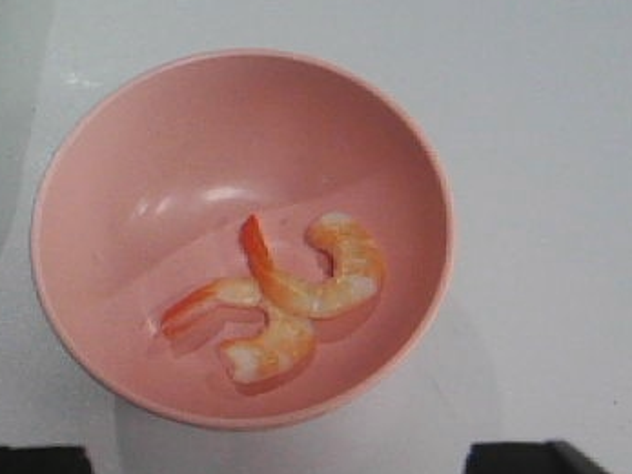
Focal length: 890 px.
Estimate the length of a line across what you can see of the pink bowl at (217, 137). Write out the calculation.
Real size: about 13.2 cm
Edges: (31, 239), (452, 239)
Size in the image = 452 - 31 = 421 px
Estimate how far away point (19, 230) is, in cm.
35.4
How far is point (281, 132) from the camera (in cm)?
32.9
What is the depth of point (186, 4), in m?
0.40
